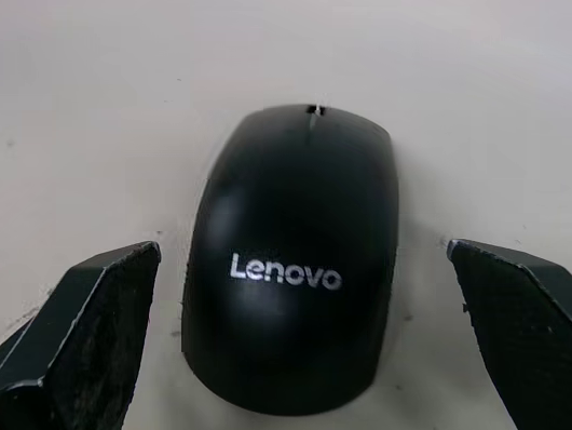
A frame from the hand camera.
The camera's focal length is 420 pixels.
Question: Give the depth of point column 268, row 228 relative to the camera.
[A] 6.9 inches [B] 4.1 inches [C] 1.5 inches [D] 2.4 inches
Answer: [B] 4.1 inches

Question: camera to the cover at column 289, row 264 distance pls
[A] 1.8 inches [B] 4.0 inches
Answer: [B] 4.0 inches

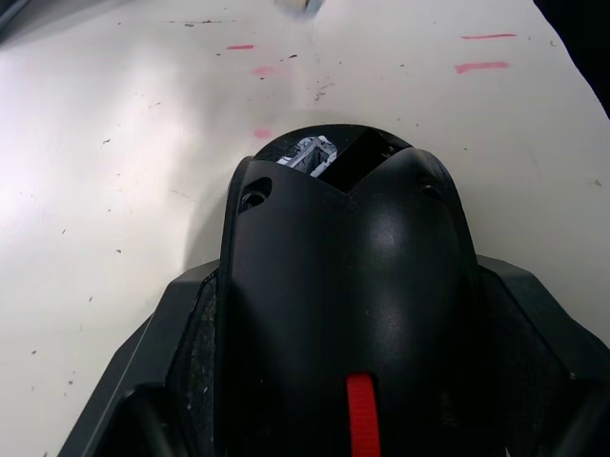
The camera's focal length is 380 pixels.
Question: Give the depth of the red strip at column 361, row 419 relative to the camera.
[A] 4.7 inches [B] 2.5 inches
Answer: [B] 2.5 inches

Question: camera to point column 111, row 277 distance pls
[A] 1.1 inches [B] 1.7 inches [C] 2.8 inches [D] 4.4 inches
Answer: [D] 4.4 inches

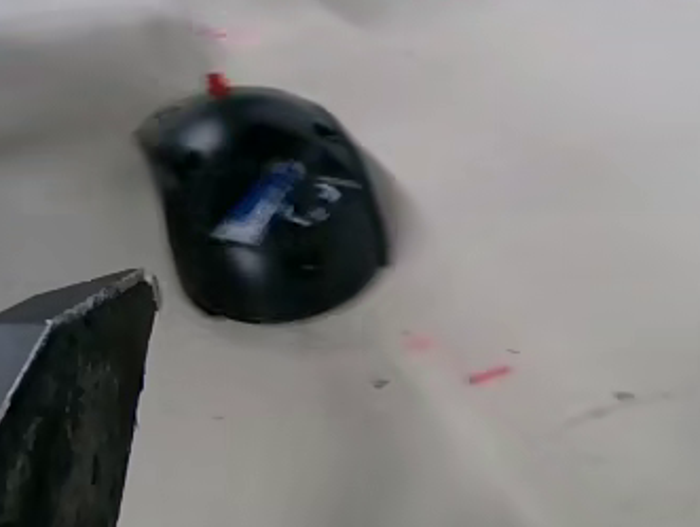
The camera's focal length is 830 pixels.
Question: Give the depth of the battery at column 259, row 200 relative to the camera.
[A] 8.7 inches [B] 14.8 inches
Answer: [A] 8.7 inches

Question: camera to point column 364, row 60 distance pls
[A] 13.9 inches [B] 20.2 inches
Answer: [A] 13.9 inches

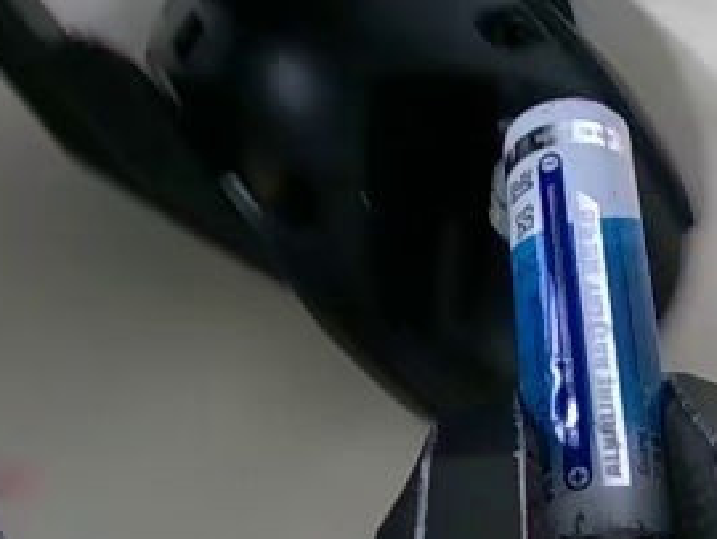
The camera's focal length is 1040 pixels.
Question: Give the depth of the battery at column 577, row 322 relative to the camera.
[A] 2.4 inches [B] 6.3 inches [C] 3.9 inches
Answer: [C] 3.9 inches

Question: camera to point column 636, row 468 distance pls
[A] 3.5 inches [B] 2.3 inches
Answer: [A] 3.5 inches

